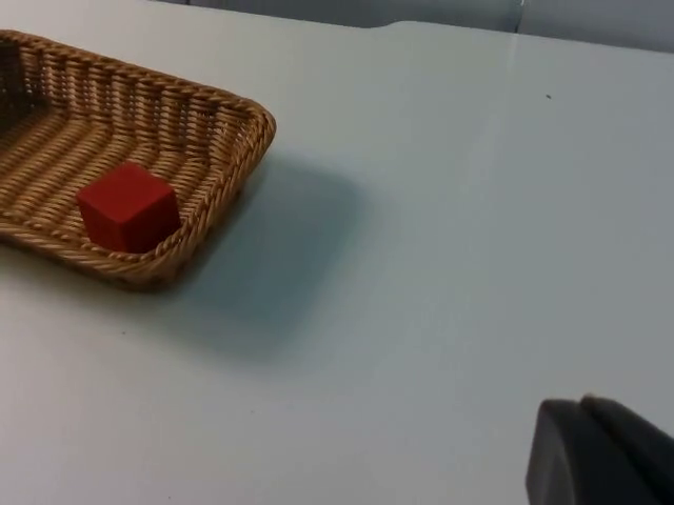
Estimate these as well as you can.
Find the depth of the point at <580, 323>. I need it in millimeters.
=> 481
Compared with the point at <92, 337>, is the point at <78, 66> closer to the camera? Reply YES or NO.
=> NO
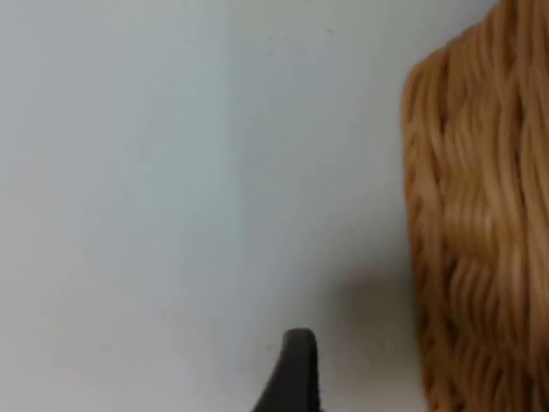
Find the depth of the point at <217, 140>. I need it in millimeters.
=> 147
